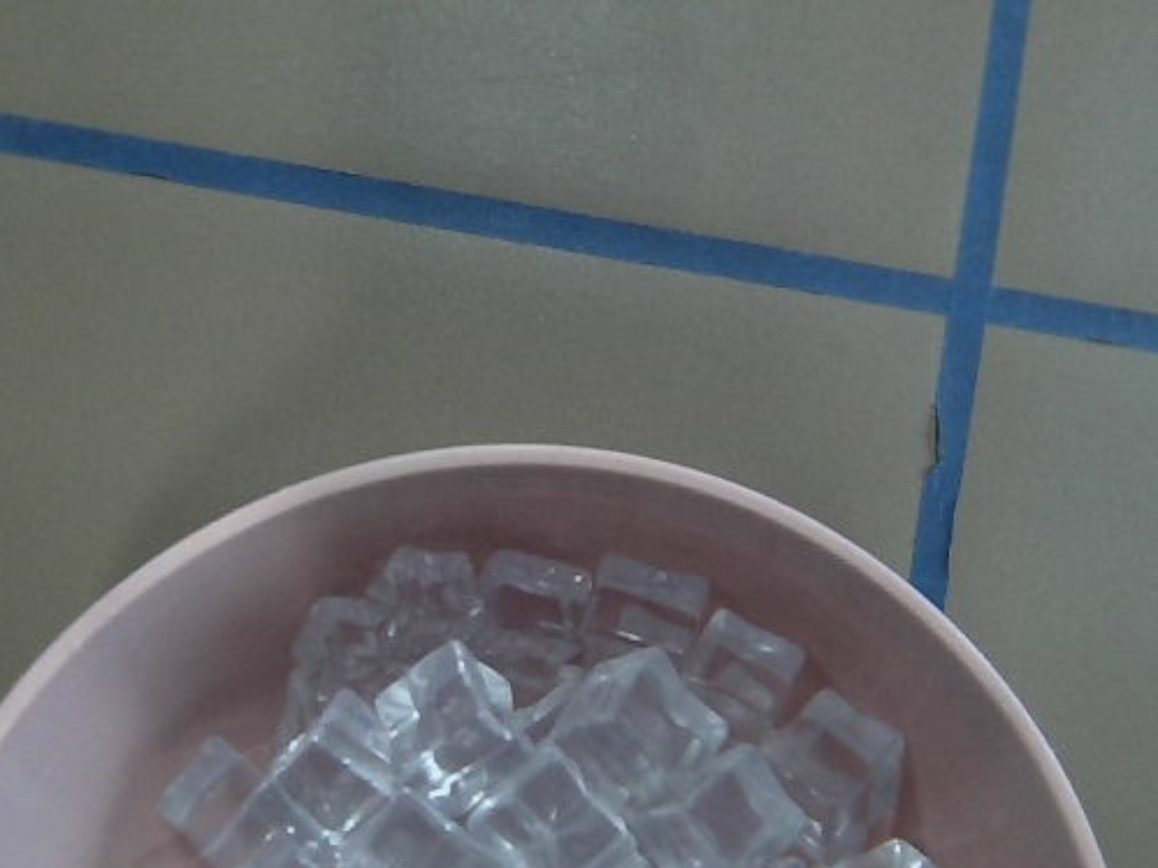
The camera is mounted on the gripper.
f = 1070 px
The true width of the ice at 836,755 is 1.0 in.
